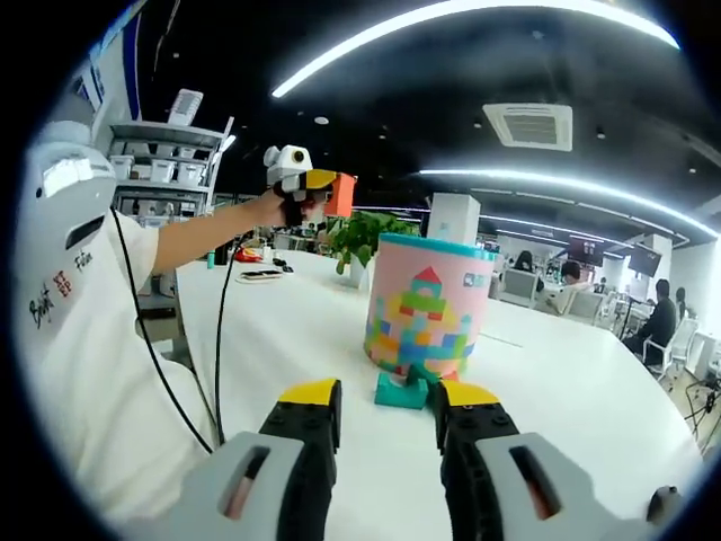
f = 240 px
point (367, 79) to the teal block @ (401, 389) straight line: 289.0 cm
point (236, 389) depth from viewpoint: 21.8 cm
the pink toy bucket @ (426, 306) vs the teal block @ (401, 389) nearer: the teal block
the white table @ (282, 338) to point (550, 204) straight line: 599.9 cm
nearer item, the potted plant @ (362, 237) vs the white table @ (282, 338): the white table
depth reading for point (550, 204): 430.0 cm
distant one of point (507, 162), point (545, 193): point (545, 193)
